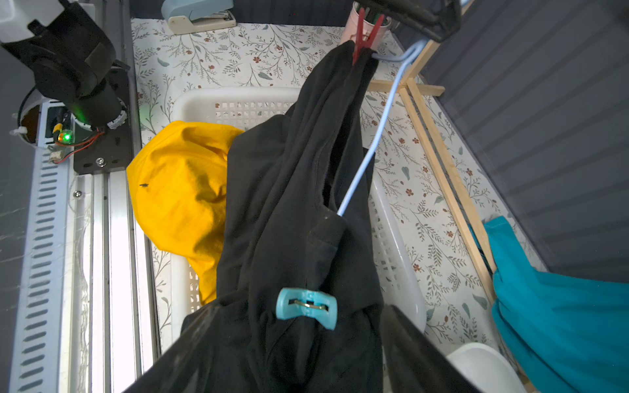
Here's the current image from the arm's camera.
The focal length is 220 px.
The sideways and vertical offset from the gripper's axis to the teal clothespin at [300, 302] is 0.4 centimeters to the left and 3.0 centimeters down.
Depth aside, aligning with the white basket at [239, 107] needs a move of 10.2 centimeters to the left and 4.7 centimeters up.
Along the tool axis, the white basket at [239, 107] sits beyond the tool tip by 28.8 centimeters.
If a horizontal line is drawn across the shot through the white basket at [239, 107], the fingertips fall below it.
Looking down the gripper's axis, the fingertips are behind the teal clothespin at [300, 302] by 3.2 centimeters.
